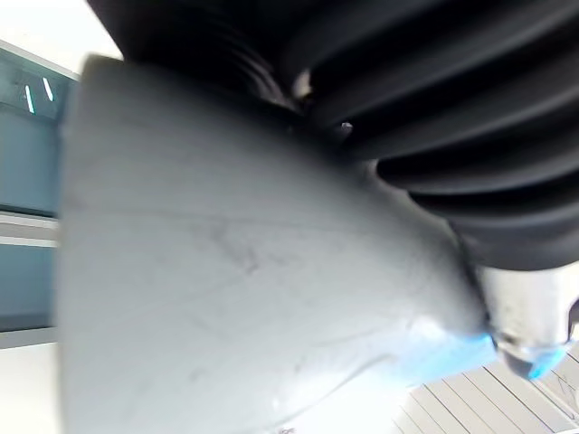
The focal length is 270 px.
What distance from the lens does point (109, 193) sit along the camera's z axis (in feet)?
0.17

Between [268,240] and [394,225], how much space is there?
0.04 meters

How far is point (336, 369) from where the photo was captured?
73mm

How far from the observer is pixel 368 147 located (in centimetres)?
6.7

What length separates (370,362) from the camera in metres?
0.08

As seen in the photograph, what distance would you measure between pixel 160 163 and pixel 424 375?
10.7 cm

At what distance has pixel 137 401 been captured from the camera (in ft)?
0.17

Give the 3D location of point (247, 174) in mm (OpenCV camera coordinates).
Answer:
(-12, -12, 64)

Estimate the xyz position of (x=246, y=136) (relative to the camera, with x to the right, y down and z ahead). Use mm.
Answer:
(-12, -21, 65)

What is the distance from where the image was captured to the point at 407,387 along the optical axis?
9.2 centimetres

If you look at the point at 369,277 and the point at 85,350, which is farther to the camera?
the point at 369,277

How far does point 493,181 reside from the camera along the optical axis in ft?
0.20

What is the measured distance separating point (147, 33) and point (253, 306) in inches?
2.59

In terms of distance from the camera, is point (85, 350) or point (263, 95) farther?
point (263, 95)

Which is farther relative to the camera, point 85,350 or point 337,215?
point 337,215

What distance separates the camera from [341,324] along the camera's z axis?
0.07 m

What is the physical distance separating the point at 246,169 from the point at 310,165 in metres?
0.02

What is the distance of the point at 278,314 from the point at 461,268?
0.07 m

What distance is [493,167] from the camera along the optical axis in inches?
2.39

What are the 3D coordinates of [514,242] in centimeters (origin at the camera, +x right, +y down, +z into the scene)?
(6.0, 0.5, 7.5)

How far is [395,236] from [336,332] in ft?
0.11
